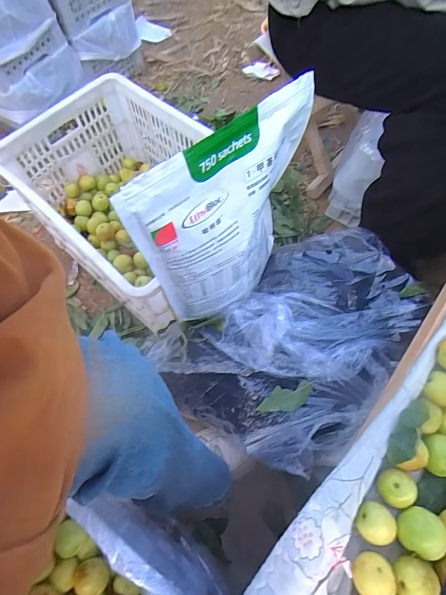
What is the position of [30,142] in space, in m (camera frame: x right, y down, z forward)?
(-0.408, -0.328, 0.721)

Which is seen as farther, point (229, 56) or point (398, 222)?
point (229, 56)

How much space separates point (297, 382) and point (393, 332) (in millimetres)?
189

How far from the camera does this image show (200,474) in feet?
1.483

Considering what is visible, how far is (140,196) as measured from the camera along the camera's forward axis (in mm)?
322

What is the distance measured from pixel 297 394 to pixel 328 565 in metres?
0.230

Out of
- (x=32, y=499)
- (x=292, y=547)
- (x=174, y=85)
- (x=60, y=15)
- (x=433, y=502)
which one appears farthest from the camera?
(x=174, y=85)

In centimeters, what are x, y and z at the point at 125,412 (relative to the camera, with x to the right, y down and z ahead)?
(-8.2, 9.8, 29.3)

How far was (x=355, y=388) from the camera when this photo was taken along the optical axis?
1.710 ft

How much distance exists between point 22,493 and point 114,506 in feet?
1.111

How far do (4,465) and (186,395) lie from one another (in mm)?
384

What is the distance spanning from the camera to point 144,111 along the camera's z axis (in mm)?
745

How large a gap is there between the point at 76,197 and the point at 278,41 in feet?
1.843

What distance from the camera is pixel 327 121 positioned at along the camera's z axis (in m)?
1.070

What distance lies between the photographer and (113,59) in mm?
1230

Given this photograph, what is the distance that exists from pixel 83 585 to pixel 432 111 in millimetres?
783

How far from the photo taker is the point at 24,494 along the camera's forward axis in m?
0.214

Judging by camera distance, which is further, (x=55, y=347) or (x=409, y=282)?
(x=409, y=282)

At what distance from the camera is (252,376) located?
0.517m

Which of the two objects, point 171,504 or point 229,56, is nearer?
point 171,504

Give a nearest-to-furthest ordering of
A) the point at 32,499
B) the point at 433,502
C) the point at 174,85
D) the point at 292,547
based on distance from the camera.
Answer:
the point at 32,499 → the point at 292,547 → the point at 433,502 → the point at 174,85

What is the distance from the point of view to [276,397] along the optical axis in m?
0.522

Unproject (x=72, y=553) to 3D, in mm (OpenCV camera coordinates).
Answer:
(-192, 326, 443)
